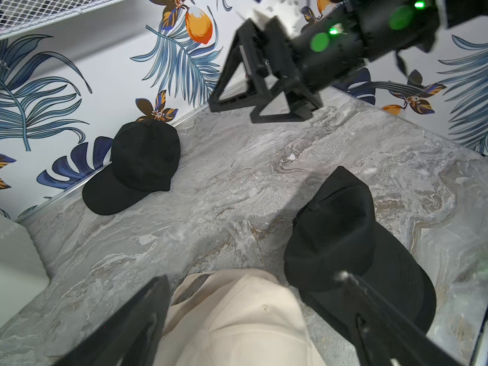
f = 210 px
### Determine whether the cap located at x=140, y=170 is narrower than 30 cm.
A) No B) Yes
B

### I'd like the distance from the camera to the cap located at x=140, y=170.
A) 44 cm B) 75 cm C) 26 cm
A

